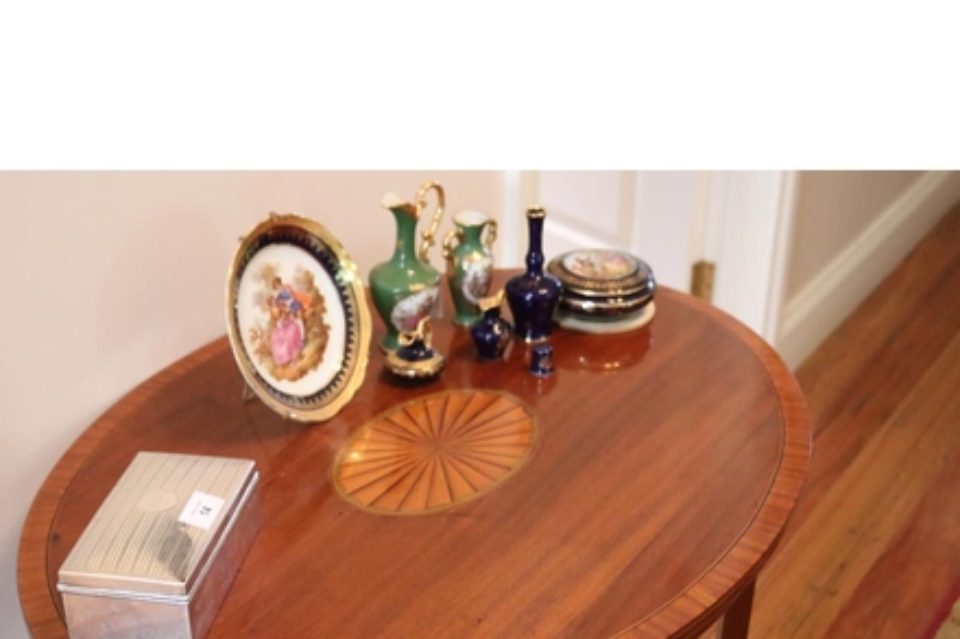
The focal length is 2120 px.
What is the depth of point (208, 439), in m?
1.503
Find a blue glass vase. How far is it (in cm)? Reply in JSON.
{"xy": [533, 286], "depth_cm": 159.3}
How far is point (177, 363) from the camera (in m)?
1.584
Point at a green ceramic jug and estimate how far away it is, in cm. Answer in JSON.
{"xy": [406, 269], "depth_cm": 155.4}
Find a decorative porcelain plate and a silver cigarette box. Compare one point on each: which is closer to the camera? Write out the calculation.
Decorative porcelain plate: at (297, 317), depth ≈ 149.9 cm
Silver cigarette box: at (160, 552), depth ≈ 131.7 cm
Comparison: 131.7 < 149.9
Answer: silver cigarette box
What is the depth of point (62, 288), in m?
1.467
